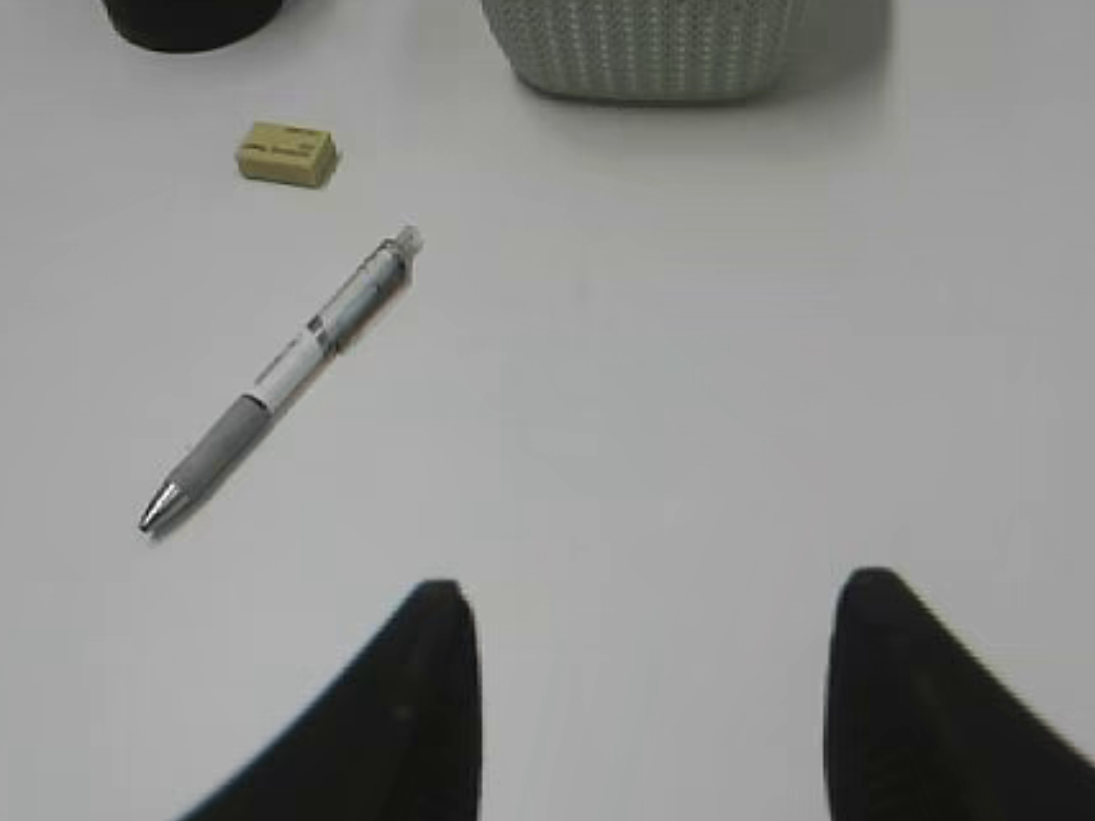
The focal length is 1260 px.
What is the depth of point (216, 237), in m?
0.476
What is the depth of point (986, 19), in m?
0.549
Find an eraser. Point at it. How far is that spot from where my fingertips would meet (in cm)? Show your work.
Where the fingertips would meet: at (657, 675), depth ≈ 12.1 cm
Eraser: at (280, 152), depth ≈ 49.0 cm
Ahead = object depth - fingertip depth = 49.0 - 12.1 = 36.9 cm
Right of the fingertips ≈ -15.0 cm
Down from the fingertips ≈ -12.6 cm
Straight-line distance = √(ahead² + right² + down²) = √(36.9² + (-15.0)² + (-12.6)²) = 41.8 cm
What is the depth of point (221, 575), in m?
0.387
